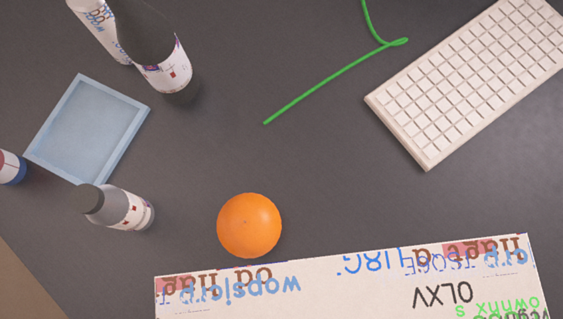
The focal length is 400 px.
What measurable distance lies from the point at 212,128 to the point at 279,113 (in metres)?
0.096

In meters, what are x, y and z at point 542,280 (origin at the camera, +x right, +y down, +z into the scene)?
(0.322, 0.149, 0.496)

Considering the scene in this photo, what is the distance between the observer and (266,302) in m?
0.214

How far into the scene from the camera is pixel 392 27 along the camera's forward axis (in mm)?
592

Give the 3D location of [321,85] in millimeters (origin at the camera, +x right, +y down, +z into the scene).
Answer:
(56, -105, 568)

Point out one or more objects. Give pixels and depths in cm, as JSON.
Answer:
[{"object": "tray", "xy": [87, 132], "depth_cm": 56.4}, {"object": "keyboard", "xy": [471, 78], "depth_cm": 54.9}, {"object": "bottle", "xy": [112, 207], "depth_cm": 42.4}]

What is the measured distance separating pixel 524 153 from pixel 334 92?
266 mm

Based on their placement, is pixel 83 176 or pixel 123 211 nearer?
pixel 123 211

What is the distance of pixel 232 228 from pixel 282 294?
0.811 ft

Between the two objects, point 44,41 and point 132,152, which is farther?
point 44,41

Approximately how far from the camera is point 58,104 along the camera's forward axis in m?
0.568

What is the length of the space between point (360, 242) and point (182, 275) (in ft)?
1.106

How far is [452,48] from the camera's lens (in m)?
0.564

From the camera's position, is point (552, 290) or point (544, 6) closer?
point (552, 290)

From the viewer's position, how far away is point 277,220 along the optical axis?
47.2 cm

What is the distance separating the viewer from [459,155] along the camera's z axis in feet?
1.769

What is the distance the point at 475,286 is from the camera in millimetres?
212

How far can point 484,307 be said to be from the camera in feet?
0.687
